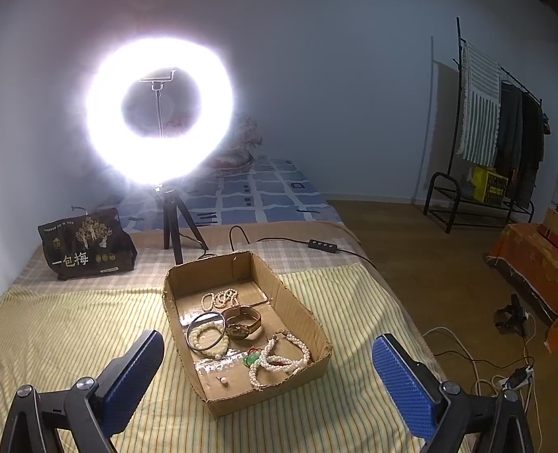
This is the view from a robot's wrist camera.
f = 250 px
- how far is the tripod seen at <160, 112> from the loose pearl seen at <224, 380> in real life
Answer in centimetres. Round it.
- Around 47 centimetres.
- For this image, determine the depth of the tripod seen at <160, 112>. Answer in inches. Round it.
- Roughly 16 inches from the viewpoint.
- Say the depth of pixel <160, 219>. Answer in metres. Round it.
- It's roughly 0.76 metres from the lens.
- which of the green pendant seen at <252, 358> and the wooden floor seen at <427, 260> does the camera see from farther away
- It would be the wooden floor.
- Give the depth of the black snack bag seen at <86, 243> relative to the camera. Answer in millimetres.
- Somewhere near 444 millimetres.
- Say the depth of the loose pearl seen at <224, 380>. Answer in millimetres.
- 272 millimetres or so.
